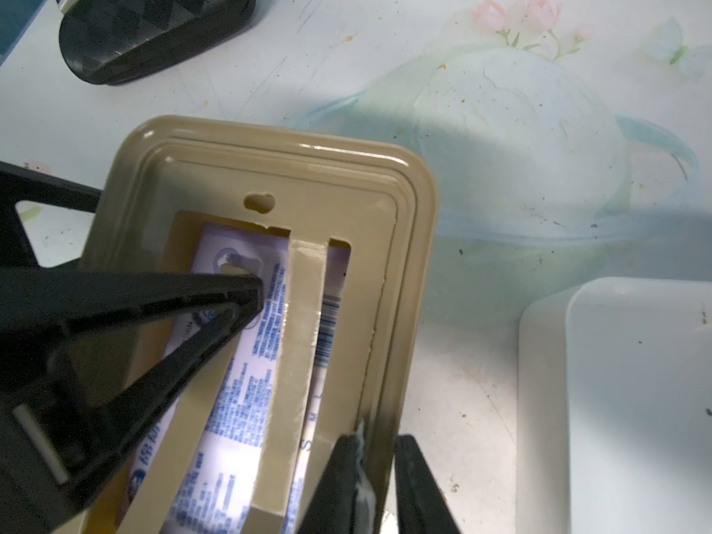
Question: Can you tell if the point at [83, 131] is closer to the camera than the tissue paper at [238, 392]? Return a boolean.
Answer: False

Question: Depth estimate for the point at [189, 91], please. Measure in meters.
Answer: Estimated at 0.261 m.

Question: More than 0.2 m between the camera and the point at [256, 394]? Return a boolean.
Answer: False

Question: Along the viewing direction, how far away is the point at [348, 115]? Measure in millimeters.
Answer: Somewhere near 232 mm.

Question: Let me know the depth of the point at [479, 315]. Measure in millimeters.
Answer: That's 186 mm.

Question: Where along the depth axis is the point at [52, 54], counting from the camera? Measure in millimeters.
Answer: Approximately 295 mm.

